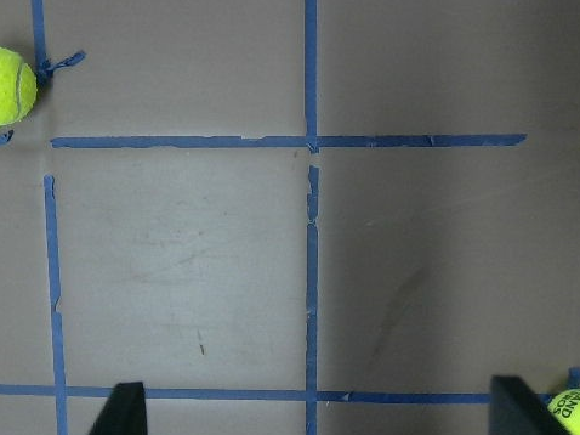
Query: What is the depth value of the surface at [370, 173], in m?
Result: about 0.501 m
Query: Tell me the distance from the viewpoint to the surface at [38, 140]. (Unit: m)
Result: about 0.500 m
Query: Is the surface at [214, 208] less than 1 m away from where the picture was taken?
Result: yep
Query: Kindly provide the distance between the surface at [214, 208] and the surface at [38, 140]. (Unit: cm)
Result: about 17.1 cm
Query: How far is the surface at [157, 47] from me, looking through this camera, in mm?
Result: about 483 mm
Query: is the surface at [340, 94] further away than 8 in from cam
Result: yep
